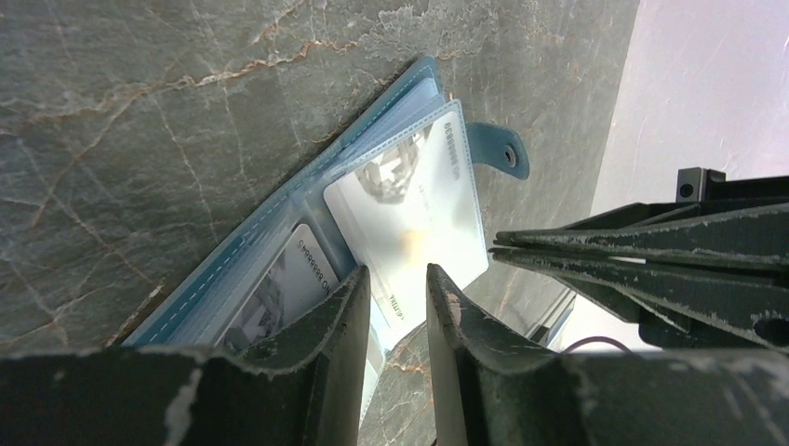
Prompt: How far do I shift left or right to line up with the card at column 300, row 281 (centimeters)? Roughly is fine. Count right as positive.
Response: -3

